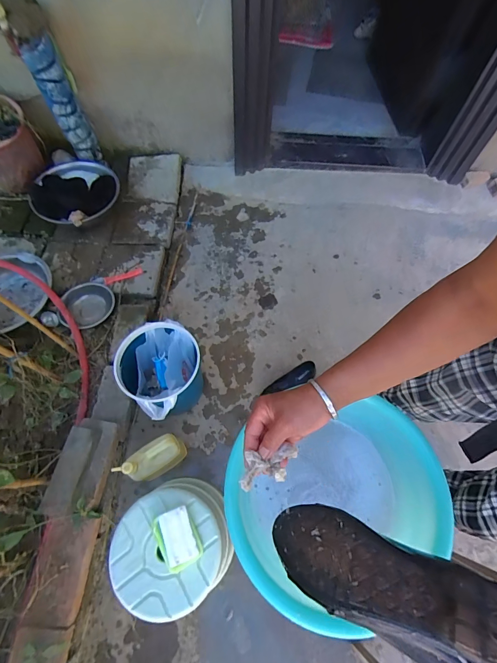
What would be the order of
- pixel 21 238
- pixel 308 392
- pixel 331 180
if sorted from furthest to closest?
pixel 331 180
pixel 21 238
pixel 308 392

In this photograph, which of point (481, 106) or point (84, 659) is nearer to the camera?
point (84, 659)

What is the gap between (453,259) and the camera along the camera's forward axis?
4.574 feet

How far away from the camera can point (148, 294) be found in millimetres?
1257

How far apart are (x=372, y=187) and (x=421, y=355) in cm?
142.5

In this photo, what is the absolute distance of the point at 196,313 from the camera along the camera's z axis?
4.112 feet

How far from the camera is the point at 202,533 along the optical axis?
2.435 feet

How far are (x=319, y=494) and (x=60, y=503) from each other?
0.668 meters

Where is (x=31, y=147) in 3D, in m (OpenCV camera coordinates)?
(-0.863, -0.733, 1.283)

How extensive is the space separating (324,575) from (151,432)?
854 mm

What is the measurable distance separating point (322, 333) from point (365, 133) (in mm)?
1183

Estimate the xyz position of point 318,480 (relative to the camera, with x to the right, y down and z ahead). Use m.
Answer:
(0.132, 0.279, 0.604)

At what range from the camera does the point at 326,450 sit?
0.625 metres

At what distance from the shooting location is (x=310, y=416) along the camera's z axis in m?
0.373

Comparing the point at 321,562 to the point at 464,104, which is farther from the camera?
the point at 464,104

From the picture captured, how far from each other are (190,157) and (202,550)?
1573 mm

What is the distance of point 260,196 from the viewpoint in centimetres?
153.0

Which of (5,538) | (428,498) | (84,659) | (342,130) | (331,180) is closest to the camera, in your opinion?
(428,498)

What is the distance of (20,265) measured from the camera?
1227 millimetres

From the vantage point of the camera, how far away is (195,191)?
60.00 inches

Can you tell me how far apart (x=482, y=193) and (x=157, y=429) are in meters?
1.726

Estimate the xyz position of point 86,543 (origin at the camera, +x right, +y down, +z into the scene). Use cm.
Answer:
(-43.2, 56.6, 86.1)

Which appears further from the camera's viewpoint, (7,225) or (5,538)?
(7,225)
